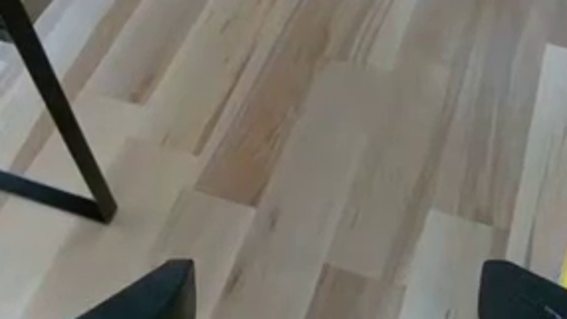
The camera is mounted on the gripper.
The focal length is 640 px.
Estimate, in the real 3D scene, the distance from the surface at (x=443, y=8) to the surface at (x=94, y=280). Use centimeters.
about 28.3 cm
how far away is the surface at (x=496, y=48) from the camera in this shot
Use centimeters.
about 41.4 cm
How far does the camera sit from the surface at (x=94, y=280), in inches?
about 13.0 in
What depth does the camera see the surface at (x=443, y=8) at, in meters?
about 0.435 m
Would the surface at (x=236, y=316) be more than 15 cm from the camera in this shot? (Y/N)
Y
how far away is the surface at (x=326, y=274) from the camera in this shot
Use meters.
about 0.329 m
